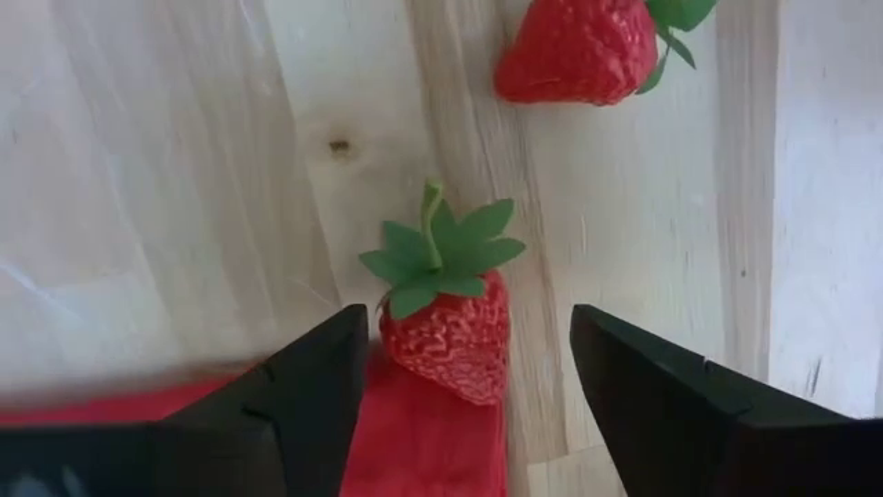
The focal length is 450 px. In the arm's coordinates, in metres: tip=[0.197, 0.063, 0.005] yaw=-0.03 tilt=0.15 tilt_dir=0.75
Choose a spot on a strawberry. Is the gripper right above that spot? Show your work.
Strawberry: pixel (449, 325)
Spot straight below the gripper: (482, 324)
Gap right in the image: about -0.009 m
Gap up in the image: about 0.001 m
Image right, in the arm's axes = (cos(yaw), sin(yaw)) = (cos(-0.03), sin(-0.03)) = (1.000, -0.030)
Image up, in the arm's axes = (-sin(yaw), cos(yaw)) = (0.030, 1.000)
Move = gap right * image right + gap up * image up = -0.009 * (1.000, -0.030) + 0.001 * (0.030, 1.000) = (-0.009, 0.001) m
Goal = tip + move = (0.197, 0.063) + (-0.009, 0.001) = (0.188, 0.064) m
Distance to move = sqrt((-0.009)^2 + 0.001^2) = 0.009 m
Lined up (within 0.02 m)? 0.009 < 0.02, so yes
